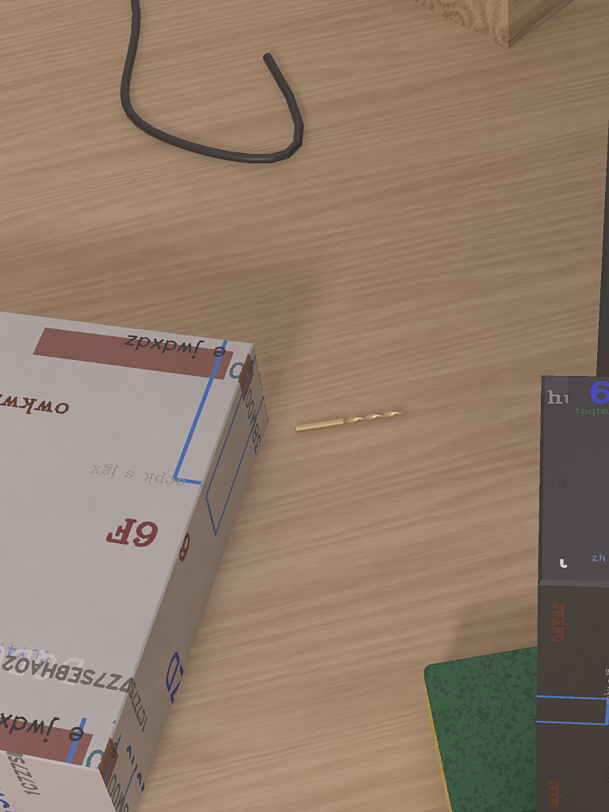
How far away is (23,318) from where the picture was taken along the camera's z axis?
738 mm

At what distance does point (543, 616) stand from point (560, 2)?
631mm

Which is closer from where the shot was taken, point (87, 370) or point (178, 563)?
point (178, 563)

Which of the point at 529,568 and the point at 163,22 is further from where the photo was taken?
the point at 163,22

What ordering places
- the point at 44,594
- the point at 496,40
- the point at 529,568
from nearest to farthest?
the point at 44,594 < the point at 529,568 < the point at 496,40

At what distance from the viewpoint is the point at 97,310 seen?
0.812 meters

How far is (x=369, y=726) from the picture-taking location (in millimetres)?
655

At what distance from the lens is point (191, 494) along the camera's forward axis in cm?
66.7

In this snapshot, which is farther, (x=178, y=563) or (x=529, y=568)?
(x=529, y=568)

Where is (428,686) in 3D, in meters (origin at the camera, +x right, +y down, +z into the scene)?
(0.046, 0.105, 0.632)

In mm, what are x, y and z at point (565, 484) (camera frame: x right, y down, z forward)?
(55, 17, 355)

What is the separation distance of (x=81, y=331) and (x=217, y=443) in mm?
90

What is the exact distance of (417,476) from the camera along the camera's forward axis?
0.729 metres

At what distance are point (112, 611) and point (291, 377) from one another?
177mm

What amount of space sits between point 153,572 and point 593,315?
0.838 feet

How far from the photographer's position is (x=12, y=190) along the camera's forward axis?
2.863 ft

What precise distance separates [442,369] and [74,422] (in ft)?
0.570

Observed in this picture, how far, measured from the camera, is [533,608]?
0.681 meters

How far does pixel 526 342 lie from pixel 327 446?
0.106 m

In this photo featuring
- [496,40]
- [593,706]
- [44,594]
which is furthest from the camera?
[496,40]

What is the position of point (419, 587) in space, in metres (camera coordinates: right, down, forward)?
(0.047, 0.075, 0.693)

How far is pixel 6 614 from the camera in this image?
0.639m

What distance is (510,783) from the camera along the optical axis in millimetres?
603
